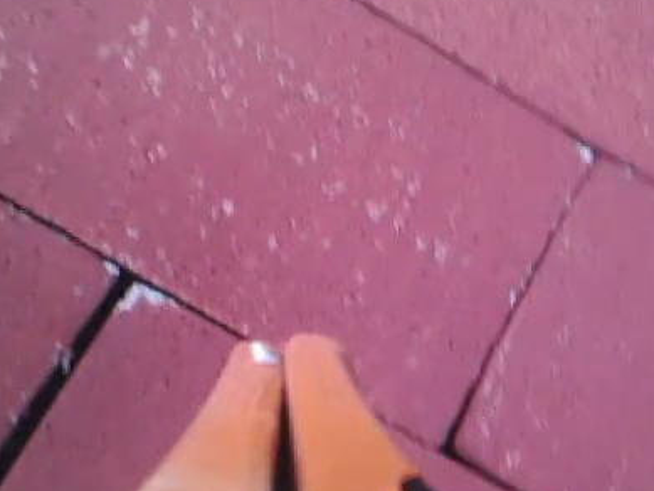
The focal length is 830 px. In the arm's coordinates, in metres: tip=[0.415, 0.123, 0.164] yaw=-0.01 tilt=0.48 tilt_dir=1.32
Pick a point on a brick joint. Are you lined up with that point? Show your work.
Brick joint: at (179, 301)
Going straight down, the gripper lands at: (224, 332)
Error right in the picture ≈ -0.014 m
Error up in the picture ≈ 0.009 m
Picture right, in the arm's axes = (cos(yaw), sin(yaw)) = (cos(-0.01), sin(-0.01)) = (1.000, -0.010)
Picture up, in the arm's axes = (-sin(yaw), cos(yaw)) = (0.010, 1.000)
Move = error right × picture right + error up × picture up = -0.014 × (1.000, -0.010) + 0.009 × (0.010, 1.000) = (-0.014, 0.009) m
New position = tip + move = (0.415, 0.123) + (-0.014, 0.009) = (0.401, 0.132) m
Length of the move = √((-0.014)² + 0.009²) = 0.017 m
Lined up (within 0.02 m)? 0.017 < 0.02, so yes
